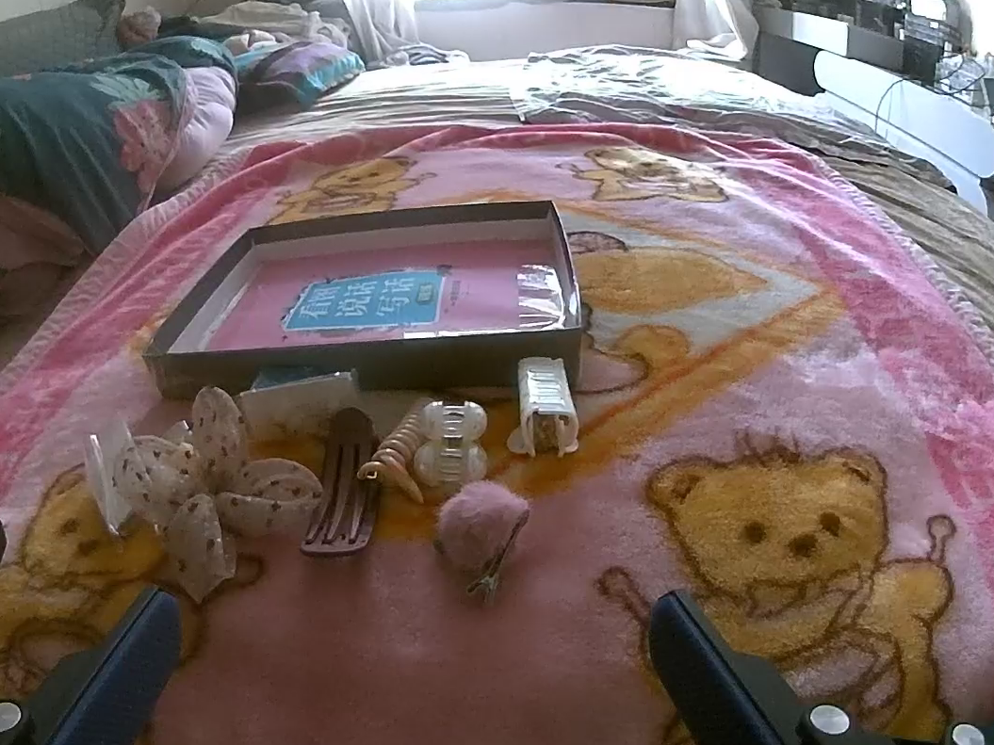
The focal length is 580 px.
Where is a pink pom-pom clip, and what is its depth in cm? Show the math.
Location: (480, 526)
Edges: (456, 574), (498, 484)
Size in the image = √((498 − 456)² + (574 − 484)²) = 99 px
True size ≈ 4.3 cm
Depth = focal length × true size / size in the image = 580 × 4.3 / 99 = 25.2 cm
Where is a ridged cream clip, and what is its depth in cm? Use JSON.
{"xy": [542, 401], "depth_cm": 28.7}
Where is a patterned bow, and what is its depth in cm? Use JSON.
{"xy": [208, 491], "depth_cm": 28.6}
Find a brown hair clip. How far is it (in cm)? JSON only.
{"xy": [341, 498], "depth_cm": 29.1}
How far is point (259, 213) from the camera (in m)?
0.678
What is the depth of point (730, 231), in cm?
48.7
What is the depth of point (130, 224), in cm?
64.5
